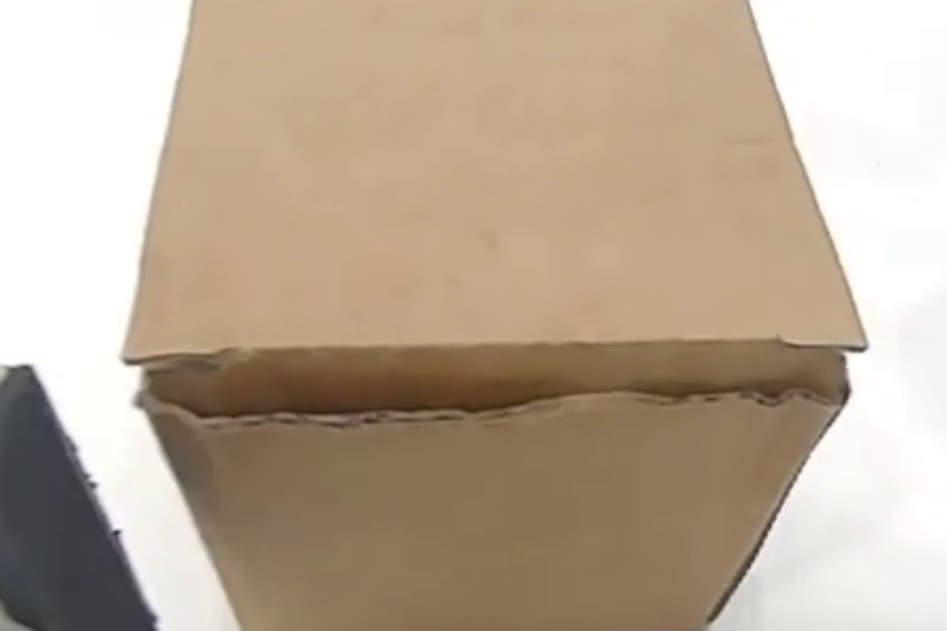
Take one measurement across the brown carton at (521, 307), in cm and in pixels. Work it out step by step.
Real span ≈ 7.5 cm
Edge pixels: (137, 295), (857, 319)
Span in pixels = √((857 - 137)² + (319 - 295)²) = 720 px
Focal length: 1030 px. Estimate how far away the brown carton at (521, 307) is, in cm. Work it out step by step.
Distance = focal length × real span / span in pixels = 1030 × 7.5 / 720 = 10.7 cm
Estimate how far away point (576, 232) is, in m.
0.115
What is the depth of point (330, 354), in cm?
10.1
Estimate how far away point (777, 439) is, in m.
0.124
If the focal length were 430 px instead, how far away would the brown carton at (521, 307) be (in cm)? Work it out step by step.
Distance = focal length × real span / span in pixels = 430 × 7.5 / 720 = 4.5 cm
